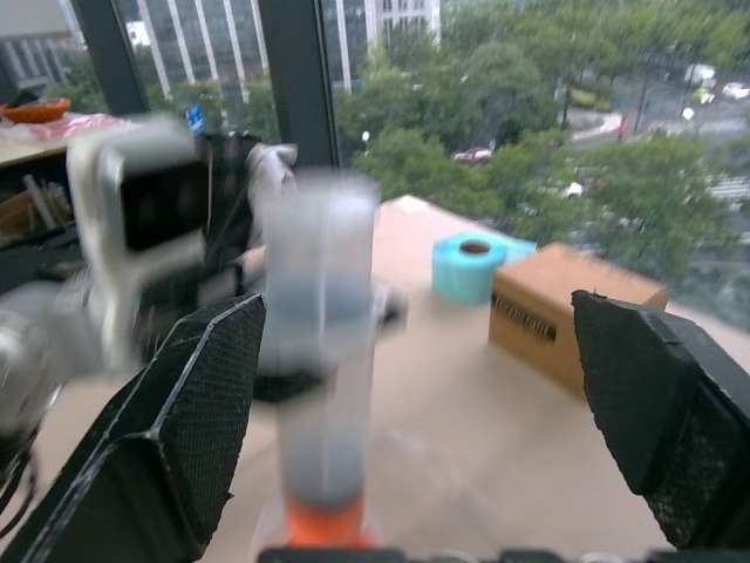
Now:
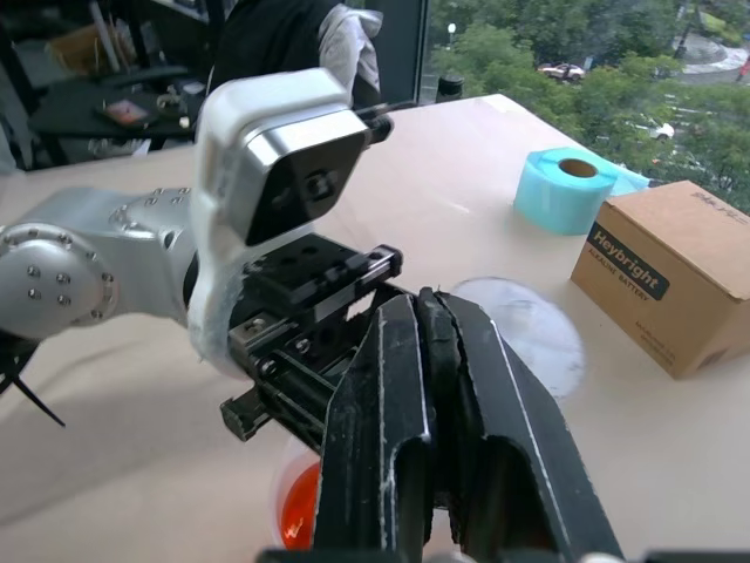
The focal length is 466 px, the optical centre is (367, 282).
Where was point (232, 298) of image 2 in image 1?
moved
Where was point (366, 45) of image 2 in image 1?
[286, 173]
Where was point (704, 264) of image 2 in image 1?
hidden
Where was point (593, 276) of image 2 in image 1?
[504, 332]
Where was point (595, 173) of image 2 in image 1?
[489, 249]
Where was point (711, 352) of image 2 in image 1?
hidden
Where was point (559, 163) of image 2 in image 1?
[459, 247]
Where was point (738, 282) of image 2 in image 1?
hidden
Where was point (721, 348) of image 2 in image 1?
hidden
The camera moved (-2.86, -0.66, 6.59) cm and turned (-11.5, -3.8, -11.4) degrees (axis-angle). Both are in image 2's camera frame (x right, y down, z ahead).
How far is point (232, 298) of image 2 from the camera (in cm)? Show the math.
Match in image 1: it moved, so can't triangulate
Depth ~ 16.7 cm
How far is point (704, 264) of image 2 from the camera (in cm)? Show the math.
Match in image 1: hidden, so can't triangulate
Depth ~ 31.1 cm
